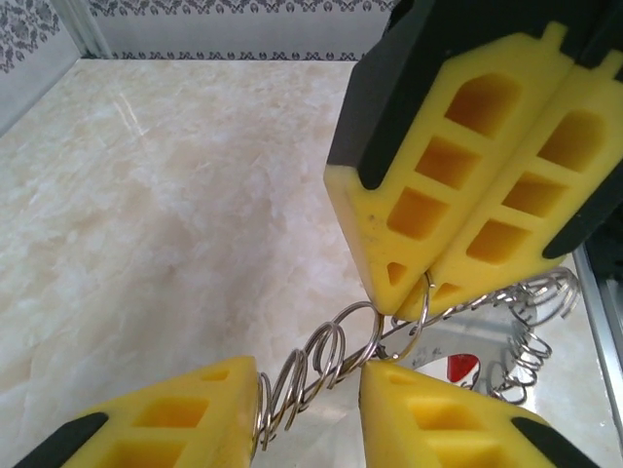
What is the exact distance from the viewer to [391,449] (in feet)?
0.203

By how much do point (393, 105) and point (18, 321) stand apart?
16.10 inches

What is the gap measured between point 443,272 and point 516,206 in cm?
2.1

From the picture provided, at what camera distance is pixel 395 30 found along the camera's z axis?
0.071 meters

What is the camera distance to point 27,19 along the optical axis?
0.597 m

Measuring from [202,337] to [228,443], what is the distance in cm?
27.1

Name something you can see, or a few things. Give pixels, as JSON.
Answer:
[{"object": "red tag", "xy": [460, 368]}]

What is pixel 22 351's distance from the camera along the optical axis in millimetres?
330

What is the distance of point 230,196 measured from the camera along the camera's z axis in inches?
16.47

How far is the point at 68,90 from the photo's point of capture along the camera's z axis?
1.956 ft

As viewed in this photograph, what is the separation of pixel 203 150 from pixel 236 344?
0.848 ft

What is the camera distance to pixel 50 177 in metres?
0.470

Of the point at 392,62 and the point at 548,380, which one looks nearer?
the point at 392,62

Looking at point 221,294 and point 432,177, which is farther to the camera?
point 221,294

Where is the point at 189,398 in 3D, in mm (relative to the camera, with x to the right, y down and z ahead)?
(-22, 30, 72)

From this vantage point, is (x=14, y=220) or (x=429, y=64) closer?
(x=429, y=64)

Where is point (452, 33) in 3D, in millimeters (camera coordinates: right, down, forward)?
(23, -32, 60)

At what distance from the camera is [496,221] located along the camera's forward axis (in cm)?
8.0
